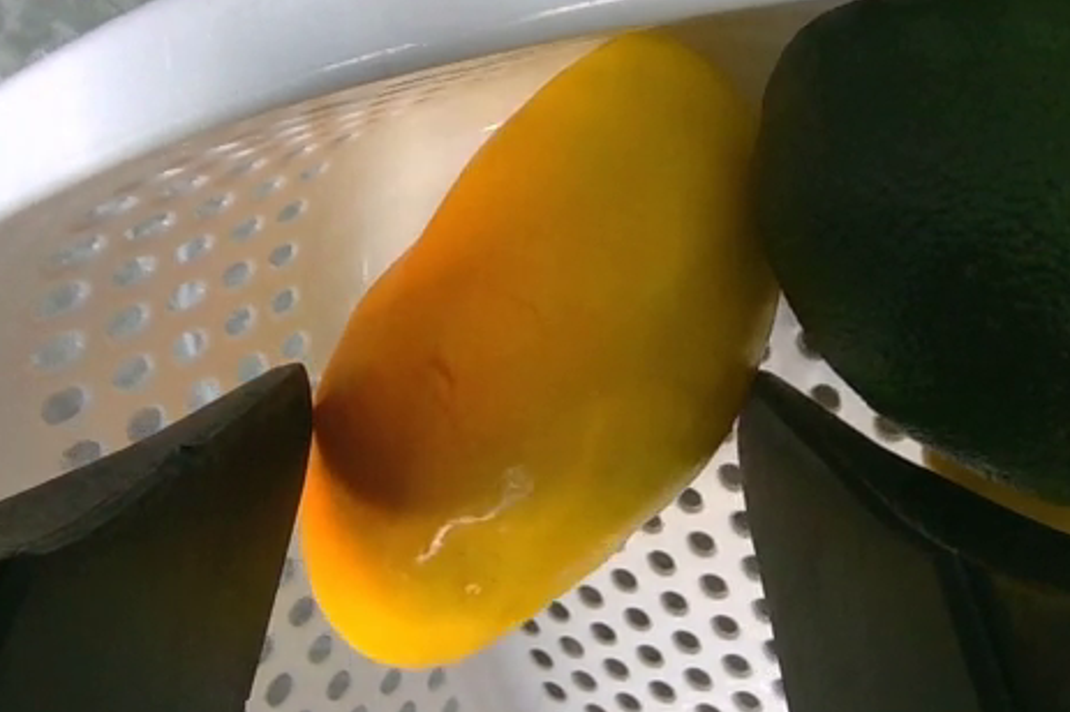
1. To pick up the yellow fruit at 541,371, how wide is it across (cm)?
5.2 cm
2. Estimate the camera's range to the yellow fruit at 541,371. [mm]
116 mm
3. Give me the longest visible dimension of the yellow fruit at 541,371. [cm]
9.5 cm
